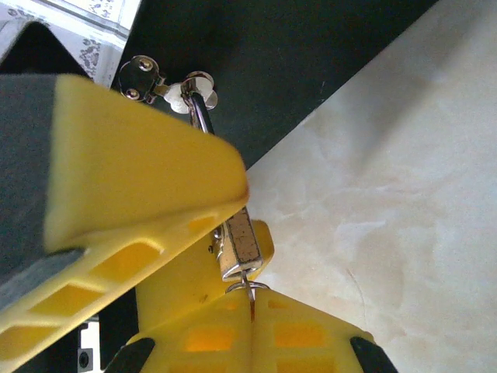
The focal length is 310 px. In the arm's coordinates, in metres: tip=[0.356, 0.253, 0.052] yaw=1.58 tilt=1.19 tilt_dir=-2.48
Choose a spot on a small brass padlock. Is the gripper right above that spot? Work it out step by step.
Small brass padlock: pixel (242, 242)
Where the gripper would land: (340, 306)
Offset right in the image ≈ 0.004 m
Offset up in the image ≈ 0.018 m
Image right, in the arm's axes = (cos(yaw), sin(yaw)) = (cos(1.58), sin(1.58)) = (-0.009, 1.000)
Image up, in the arm's axes = (-sin(yaw), cos(yaw)) = (-1.000, -0.009)
Move = offset right · image right + offset up · image up = 0.004 · (-0.009, 1.000) + 0.018 · (-1.000, -0.009) = (-0.018, 0.004) m
Goal = tip + move = (0.356, 0.253) + (-0.018, 0.004) = (0.338, 0.257) m
Distance to move = √((-0.018)² + 0.004²) = 0.018 m
Lined up (within 0.02 m)? 0.018 < 0.02, so yes
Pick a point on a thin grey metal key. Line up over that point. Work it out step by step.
Thin grey metal key: pixel (248, 292)
Where the gripper would land: (340, 306)
Offset right in the image ≈ 0.007 m (measured in the arm's xy plane; from this camera angle, the point appears left of the landing spot)
Offset up in the image ≈ 0.003 m
Image right, in the arm's axes = (cos(yaw), sin(yaw)) = (cos(1.58), sin(1.58)) = (-0.009, 1.000)
Image up, in the arm's axes = (-sin(yaw), cos(yaw)) = (-1.000, -0.009)
Move = offset right · image right + offset up · image up = 0.007 · (-0.009, 1.000) + 0.003 · (-1.000, -0.009) = (-0.003, 0.007) m
Goal = tip + move = (0.356, 0.253) + (-0.003, 0.007) = (0.353, 0.260) m
Distance to move = √((-0.003)² + 0.007²) = 0.008 m
Lined up before the move (within 0.02 m)? 0.008 < 0.02, so yes
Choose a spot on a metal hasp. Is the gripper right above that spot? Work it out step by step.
Metal hasp: pixel (175, 96)
Where the gripper would land: (340, 306)
Offset right in the image ≈ -0.018 m
Offset up in the image ≈ 0.080 m
Image right, in the arm's axes = (cos(yaw), sin(yaw)) = (cos(1.58), sin(1.58)) = (-0.009, 1.000)
Image up, in the arm's axes = (-sin(yaw), cos(yaw)) = (-1.000, -0.009)
Move = offset right · image right + offset up · image up = -0.018 · (-0.009, 1.000) + 0.080 · (-1.000, -0.009) = (-0.080, -0.019) m
Goal = tip + move = (0.356, 0.253) + (-0.080, -0.019) = (0.276, 0.234) m
Distance to move = √((-0.080)² + (-0.019)²) = 0.082 m
Lined up (within 0.02 m)? 0.082 ≥ 0.02, so no
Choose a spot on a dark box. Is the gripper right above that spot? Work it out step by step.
Dark box: pixel (311, 47)
Where the gripper would land: (340, 306)
Offset right in the image ≈ 0.027 m (measured in the arm's xy plane; from this camera angle, the point appears left of the landing spot)
Offset up in the image ≈ 0.087 m
Image right, in the arm's axes = (cos(yaw), sin(yaw)) = (cos(1.58), sin(1.58)) = (-0.009, 1.000)
Image up, in the arm's axes = (-sin(yaw), cos(yaw)) = (-1.000, -0.009)
Move = offset right · image right + offset up · image up = 0.027 · (-0.009, 1.000) + 0.087 · (-1.000, -0.009) = (-0.087, 0.026) m
Goal = tip + move = (0.356, 0.253) + (-0.087, 0.026) = (0.269, 0.279) m
Distance to move = √((-0.087)² + 0.026²) = 0.091 m
Lined up (within 0.02 m)? 0.091 ≥ 0.02, so no
